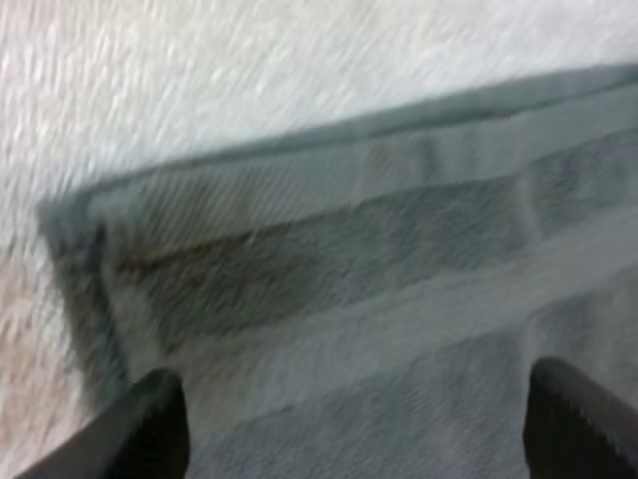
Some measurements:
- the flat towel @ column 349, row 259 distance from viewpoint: 19 cm
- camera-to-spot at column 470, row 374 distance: 22 cm
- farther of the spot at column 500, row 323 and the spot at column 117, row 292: the spot at column 500, row 323
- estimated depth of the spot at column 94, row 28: 14 cm
